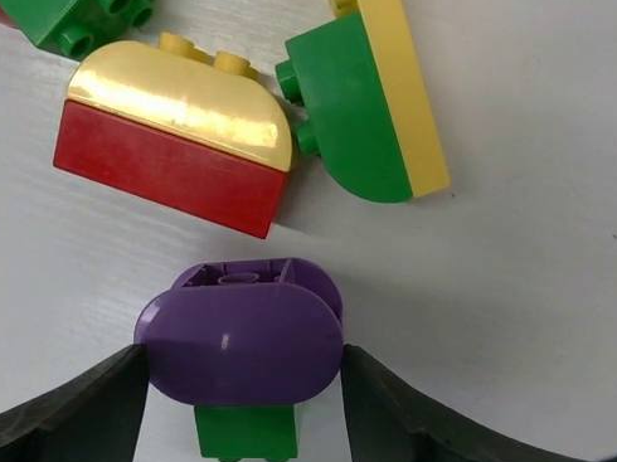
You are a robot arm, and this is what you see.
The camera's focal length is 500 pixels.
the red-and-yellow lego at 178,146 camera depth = 0.128 m
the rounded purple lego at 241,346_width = 0.060 m
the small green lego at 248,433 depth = 0.155 m
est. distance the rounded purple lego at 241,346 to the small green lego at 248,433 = 0.035 m
